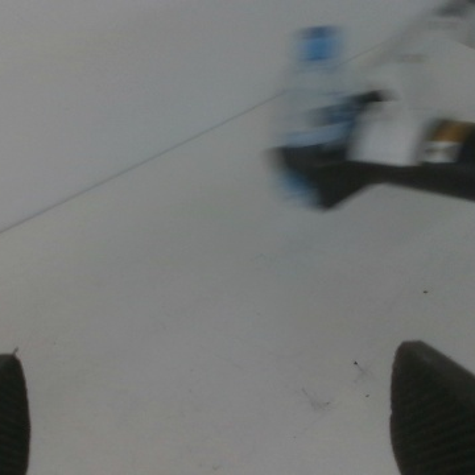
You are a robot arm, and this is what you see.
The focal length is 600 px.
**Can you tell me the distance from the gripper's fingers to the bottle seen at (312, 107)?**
400 millimeters

